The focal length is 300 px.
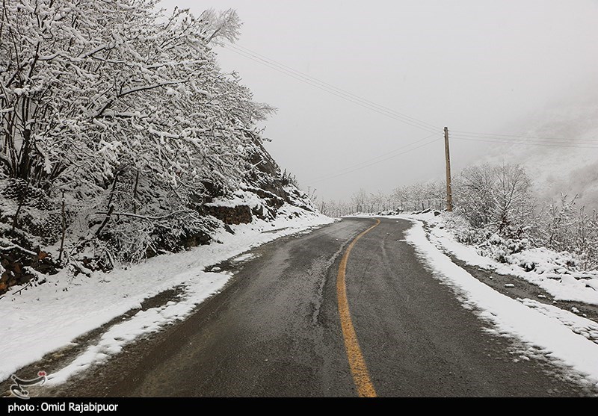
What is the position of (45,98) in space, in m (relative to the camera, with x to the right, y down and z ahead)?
(-5.57, -2.40, 6.54)

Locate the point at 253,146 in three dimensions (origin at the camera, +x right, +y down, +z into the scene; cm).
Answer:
(-154, -205, 996)

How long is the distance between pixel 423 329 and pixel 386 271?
140 inches

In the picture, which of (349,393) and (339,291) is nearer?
(349,393)

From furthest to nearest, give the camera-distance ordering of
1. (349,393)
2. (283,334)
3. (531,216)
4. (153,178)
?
(531,216)
(153,178)
(283,334)
(349,393)

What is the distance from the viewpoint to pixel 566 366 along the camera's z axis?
11.1ft

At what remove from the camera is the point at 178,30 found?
7367mm

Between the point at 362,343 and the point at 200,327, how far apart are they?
252cm

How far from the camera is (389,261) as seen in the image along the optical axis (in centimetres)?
918

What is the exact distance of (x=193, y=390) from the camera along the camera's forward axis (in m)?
3.08

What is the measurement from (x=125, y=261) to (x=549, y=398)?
906 centimetres

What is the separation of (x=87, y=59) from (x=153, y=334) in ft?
18.9

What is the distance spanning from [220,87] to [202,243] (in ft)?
19.3

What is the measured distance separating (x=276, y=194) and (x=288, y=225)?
4.73 m

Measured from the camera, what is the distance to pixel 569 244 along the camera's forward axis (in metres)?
21.8

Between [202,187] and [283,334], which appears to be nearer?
[283,334]

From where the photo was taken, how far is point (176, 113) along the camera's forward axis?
680 centimetres

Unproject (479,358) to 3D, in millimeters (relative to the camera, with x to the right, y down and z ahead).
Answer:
(2210, 1839, 3639)

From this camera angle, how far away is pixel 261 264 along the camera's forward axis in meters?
8.94

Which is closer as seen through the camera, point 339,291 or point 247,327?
point 247,327

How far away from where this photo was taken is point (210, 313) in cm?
530

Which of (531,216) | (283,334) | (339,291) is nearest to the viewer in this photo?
(283,334)

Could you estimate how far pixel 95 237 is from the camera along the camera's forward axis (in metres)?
7.94
